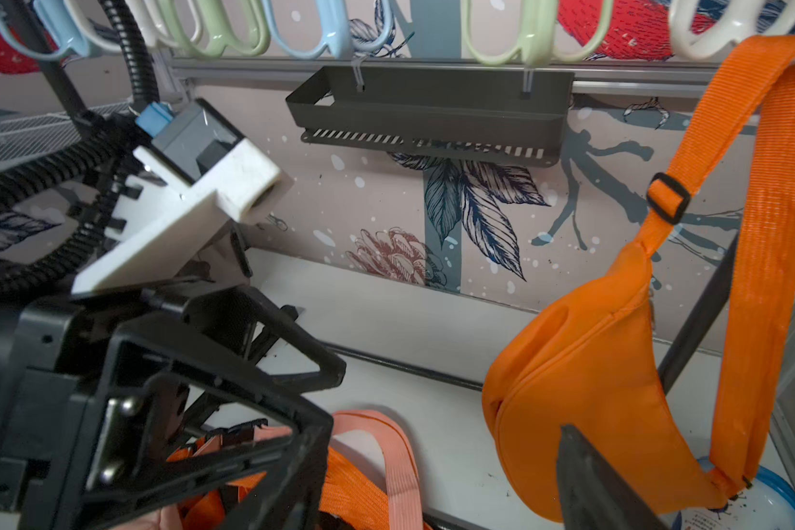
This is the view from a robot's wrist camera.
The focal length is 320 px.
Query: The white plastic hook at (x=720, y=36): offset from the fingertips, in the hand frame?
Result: Right 14.4 centimetres, up 10.9 centimetres, forward 13.6 centimetres.
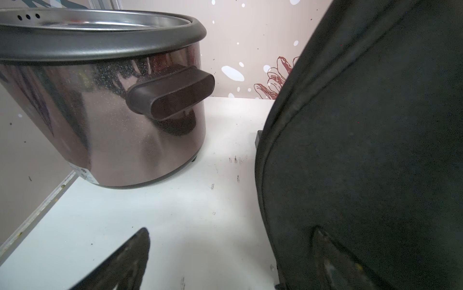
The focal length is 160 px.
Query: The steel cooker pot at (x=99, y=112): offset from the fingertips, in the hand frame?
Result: Left 10.8 centimetres, up 4.7 centimetres, forward 6.8 centimetres.
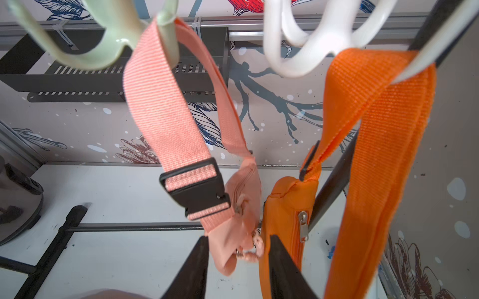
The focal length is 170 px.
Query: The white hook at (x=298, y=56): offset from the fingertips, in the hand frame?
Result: Right 2.9 centimetres, up 8.8 centimetres, forward 2.9 centimetres.
